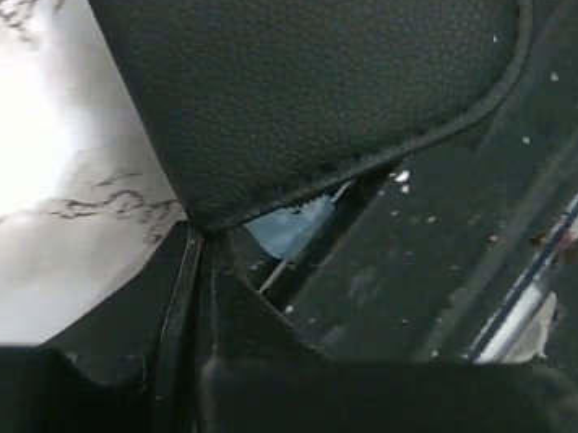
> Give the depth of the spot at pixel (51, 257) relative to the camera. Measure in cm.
14.5 centimetres.
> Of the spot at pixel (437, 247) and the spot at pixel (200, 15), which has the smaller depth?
The spot at pixel (200, 15).
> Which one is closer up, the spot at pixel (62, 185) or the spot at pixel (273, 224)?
The spot at pixel (62, 185).
